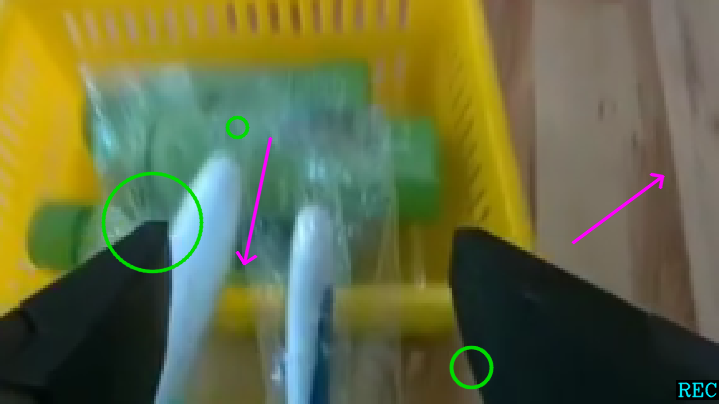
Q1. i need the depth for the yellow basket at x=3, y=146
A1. Approx. 19.4 cm.

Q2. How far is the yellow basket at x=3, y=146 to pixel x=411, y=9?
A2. Approx. 13.5 cm.

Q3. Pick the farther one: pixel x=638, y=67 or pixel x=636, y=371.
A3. Pixel x=638, y=67.

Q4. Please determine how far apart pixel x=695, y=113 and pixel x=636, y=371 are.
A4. Approx. 20.8 cm.

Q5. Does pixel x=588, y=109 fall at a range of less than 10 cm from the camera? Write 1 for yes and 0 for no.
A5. 0

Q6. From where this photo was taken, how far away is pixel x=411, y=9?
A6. Approx. 21.5 cm.

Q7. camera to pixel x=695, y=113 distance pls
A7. Approx. 25.2 cm.

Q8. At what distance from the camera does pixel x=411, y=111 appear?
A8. Approx. 23.9 cm.

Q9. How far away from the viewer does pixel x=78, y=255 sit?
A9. Approx. 19.1 cm.

